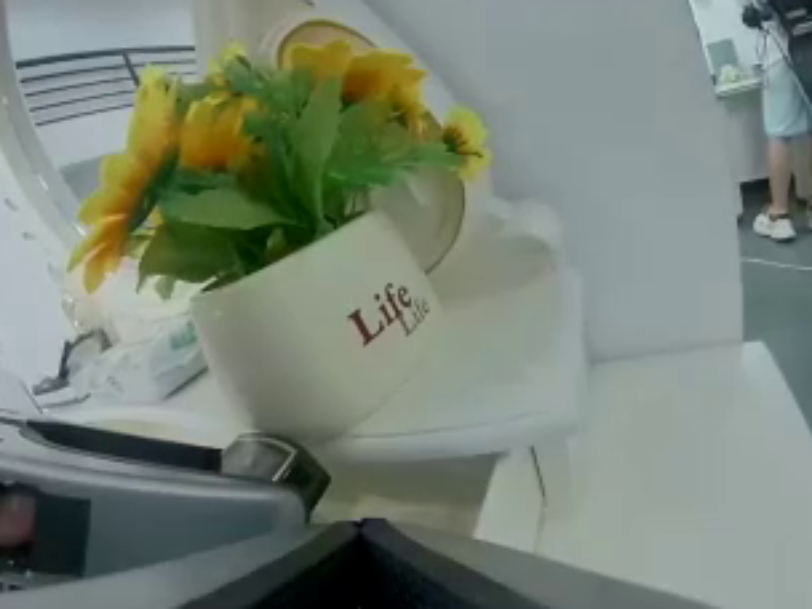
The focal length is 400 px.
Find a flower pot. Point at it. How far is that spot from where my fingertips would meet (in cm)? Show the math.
Where the fingertips would meet: pixel (335, 515), depth ≈ 10.7 cm
Flower pot: pixel (319, 337), depth ≈ 16.0 cm
Forward = object depth − fingertip depth = 16.0 − 10.7 = 5.3 cm
Right of the fingertips ≈ -0.9 cm
Down from the fingertips ≈ -4.8 cm
Total distance = √(forward² + right² + down²) = √(5.3² + (-0.9)² + (-4.8)²) = 7.2 cm
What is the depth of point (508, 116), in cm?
22.2
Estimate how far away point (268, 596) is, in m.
0.064
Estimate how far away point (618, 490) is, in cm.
18.8
